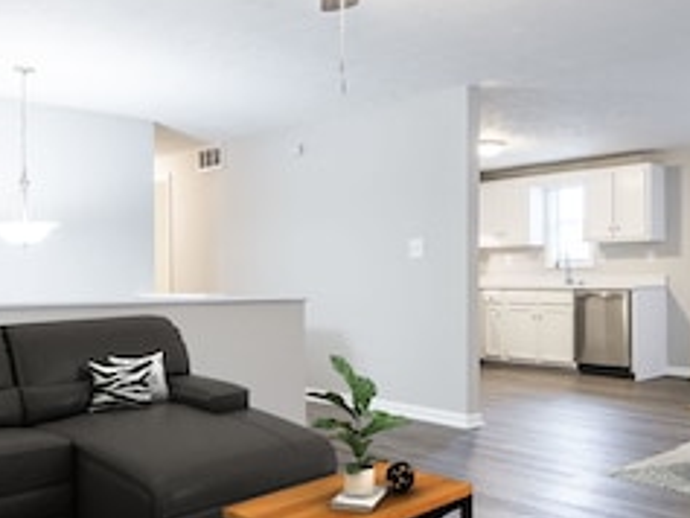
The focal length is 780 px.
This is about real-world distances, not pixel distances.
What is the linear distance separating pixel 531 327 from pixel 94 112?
16.0 feet

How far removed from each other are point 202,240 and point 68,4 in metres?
4.50

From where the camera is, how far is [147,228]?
712 cm

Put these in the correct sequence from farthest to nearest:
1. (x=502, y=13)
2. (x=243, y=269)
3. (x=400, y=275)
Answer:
(x=243, y=269)
(x=400, y=275)
(x=502, y=13)

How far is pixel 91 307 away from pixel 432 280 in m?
2.34

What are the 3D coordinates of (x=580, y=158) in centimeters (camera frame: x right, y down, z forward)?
(265, -111, 853)

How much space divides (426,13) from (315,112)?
2547mm

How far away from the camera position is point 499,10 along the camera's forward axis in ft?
12.7

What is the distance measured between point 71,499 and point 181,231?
5589 mm

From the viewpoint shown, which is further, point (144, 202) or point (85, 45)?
point (144, 202)

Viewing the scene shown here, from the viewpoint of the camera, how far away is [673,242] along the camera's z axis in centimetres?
794

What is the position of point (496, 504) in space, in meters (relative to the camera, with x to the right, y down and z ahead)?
(0.74, 1.18, 3.66)

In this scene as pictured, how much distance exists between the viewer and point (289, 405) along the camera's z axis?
5.60m

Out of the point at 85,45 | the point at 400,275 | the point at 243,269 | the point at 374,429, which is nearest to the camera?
the point at 374,429

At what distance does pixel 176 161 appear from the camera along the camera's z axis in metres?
8.83

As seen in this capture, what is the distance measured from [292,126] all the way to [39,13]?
305 centimetres

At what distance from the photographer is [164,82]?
5587 millimetres

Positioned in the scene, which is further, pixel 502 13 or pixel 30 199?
pixel 30 199

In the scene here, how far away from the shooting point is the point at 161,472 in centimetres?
300

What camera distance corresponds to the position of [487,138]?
729 cm

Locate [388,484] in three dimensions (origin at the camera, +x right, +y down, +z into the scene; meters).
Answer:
(0.16, 0.78, 2.67)

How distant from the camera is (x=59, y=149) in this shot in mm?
6624
